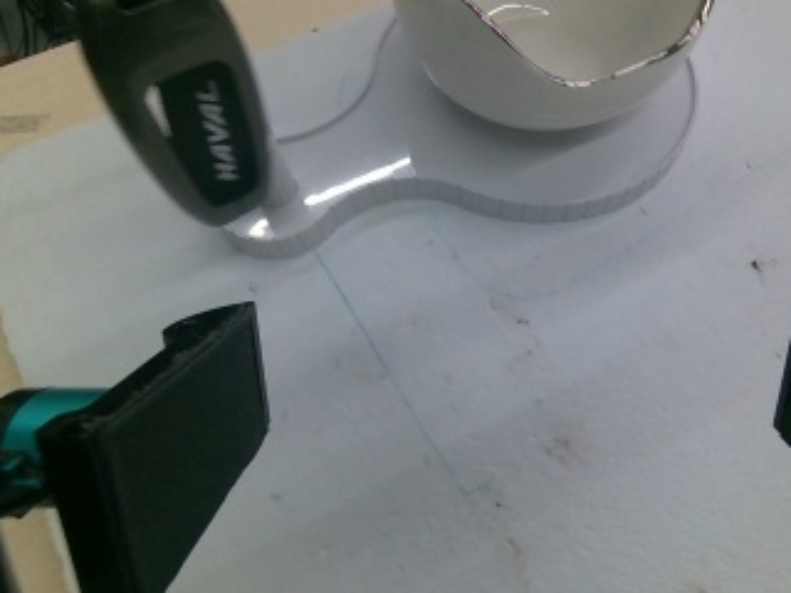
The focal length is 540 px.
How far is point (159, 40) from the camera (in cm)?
14.3
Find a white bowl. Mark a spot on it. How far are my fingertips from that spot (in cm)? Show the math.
Where the fingertips would meet: pixel (513, 332), depth: about 11.4 cm
White bowl: pixel (545, 85), depth: about 20.3 cm
Forward = object depth - fingertip depth = 20.3 - 11.4 = 8.9 cm
Right of the fingertips: about 2.0 cm
Down from the fingertips: about -8.8 cm
Straight-line distance = sqrt(forward^2 + right^2 + down^2) = sqrt(8.9^2 + 2.0^2 + (-8.8)^2) = 12.7 cm
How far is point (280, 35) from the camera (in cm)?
31.8
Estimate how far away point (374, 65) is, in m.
0.279
